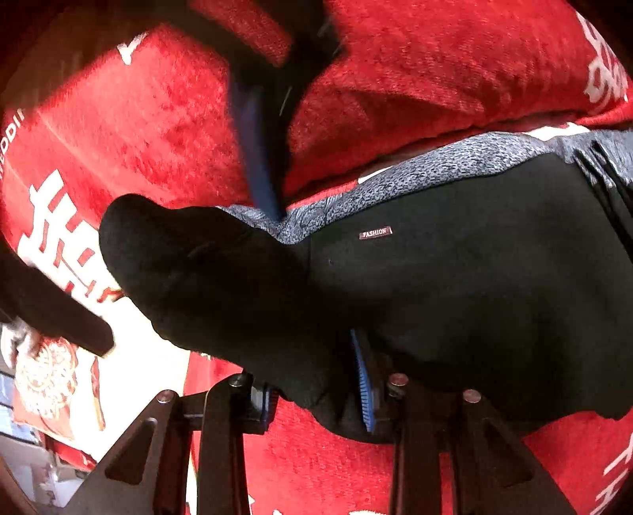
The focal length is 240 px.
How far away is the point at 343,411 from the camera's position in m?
0.084

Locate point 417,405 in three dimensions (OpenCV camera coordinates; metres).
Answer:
(0.030, 0.041, 0.061)

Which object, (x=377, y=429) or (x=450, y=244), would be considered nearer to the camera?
(x=377, y=429)

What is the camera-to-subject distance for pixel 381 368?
0.276 feet

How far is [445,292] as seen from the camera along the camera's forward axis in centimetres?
11.5

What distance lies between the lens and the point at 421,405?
6.1 centimetres

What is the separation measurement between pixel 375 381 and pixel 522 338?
0.254ft

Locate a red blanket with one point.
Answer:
[435, 71]

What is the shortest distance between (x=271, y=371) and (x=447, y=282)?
98 millimetres

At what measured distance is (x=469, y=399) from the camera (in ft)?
0.192

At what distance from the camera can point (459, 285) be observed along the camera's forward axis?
113 mm

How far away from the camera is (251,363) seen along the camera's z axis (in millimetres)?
80

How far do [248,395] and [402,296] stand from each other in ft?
0.305

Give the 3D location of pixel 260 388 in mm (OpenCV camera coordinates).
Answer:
(-20, 42, 78)

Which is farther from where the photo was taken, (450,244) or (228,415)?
(450,244)

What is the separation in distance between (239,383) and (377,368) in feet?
0.168

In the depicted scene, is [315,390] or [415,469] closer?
[415,469]

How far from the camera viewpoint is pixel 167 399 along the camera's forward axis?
6.2cm
